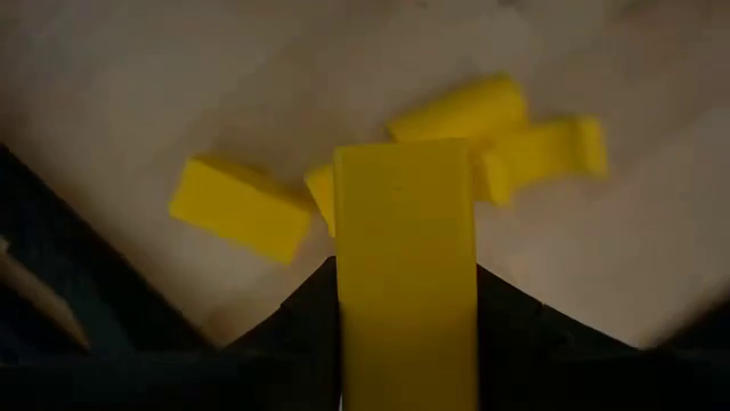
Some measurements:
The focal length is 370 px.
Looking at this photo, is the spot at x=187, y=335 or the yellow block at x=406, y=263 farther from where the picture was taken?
The spot at x=187, y=335
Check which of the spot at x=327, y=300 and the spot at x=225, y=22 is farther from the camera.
The spot at x=225, y=22
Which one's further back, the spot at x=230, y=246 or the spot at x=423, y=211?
The spot at x=230, y=246
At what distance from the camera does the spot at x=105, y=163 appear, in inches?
~7.2 inches
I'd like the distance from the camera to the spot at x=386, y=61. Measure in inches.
~7.4 inches
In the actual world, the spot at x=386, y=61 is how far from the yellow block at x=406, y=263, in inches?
~5.5 inches
